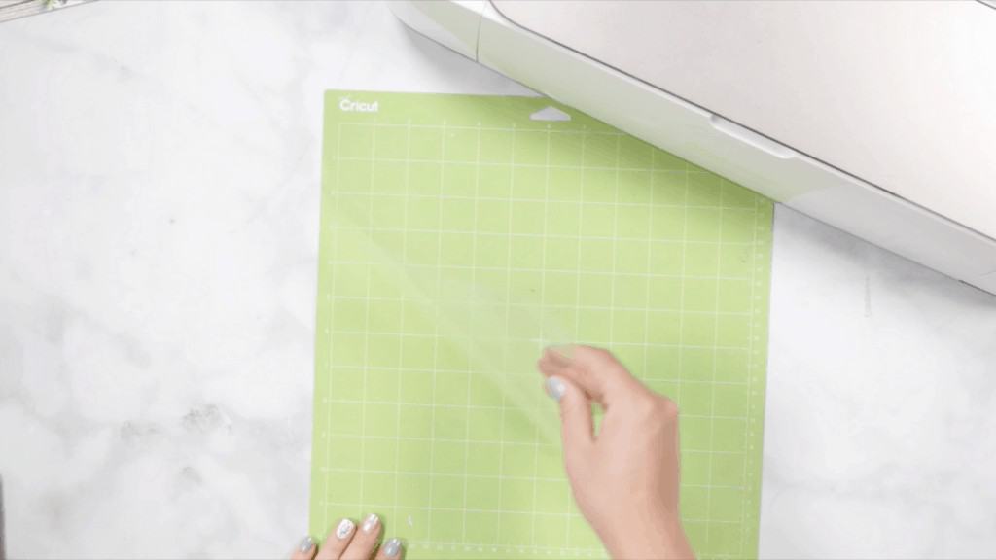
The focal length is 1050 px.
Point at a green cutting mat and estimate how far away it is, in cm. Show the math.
Location: (514, 287)
Endpoints: (323, 251), (761, 399)
Size in the image = sqrt((761 - 323)**2 + (399 - 251)**2) = 462 px
Actual size ~ 34.0 cm
Distance = focal length * actual size / size in the image = 1050 * 34.0 / 462 = 77.3 cm
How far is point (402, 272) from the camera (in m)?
0.775
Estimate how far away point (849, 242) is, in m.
0.760
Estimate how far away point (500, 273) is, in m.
0.773
